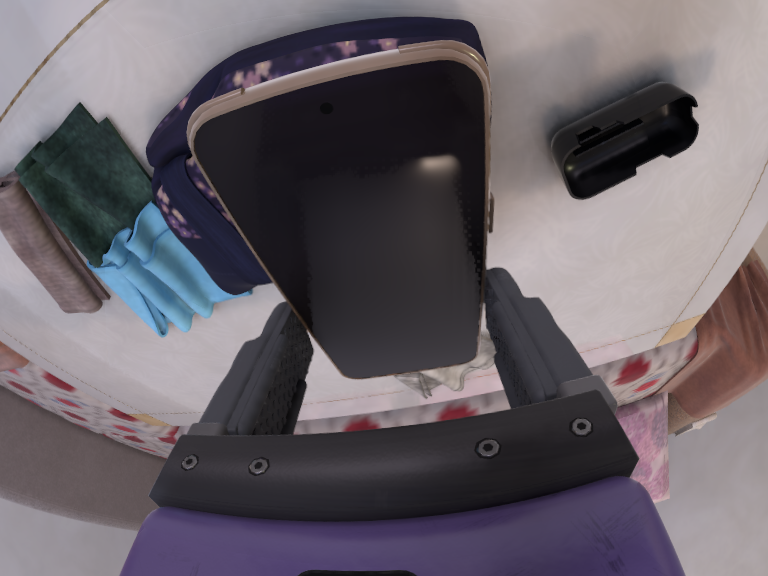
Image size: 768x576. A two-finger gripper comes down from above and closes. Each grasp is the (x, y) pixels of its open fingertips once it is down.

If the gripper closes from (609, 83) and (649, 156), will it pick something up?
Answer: Yes

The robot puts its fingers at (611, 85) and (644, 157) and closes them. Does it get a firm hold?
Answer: Yes

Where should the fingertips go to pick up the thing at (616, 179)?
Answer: [[652, 116], [699, 88]]

